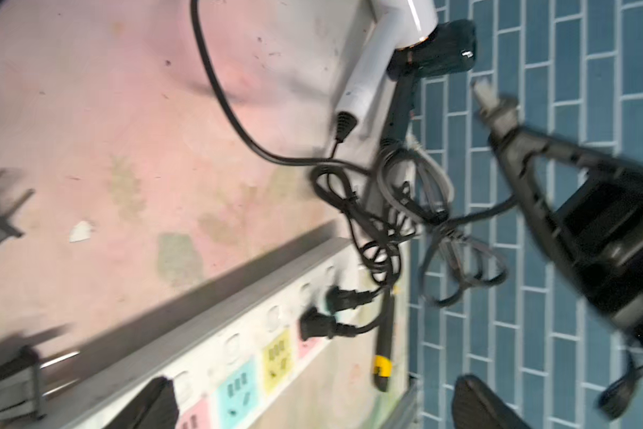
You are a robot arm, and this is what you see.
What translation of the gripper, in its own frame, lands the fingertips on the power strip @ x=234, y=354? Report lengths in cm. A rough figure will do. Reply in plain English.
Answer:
Measured from the fingertips in the end effector's frame, the power strip @ x=234, y=354 lies 5 cm to the left, 11 cm down and 10 cm forward.
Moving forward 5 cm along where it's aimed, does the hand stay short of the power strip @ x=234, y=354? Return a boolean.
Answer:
true
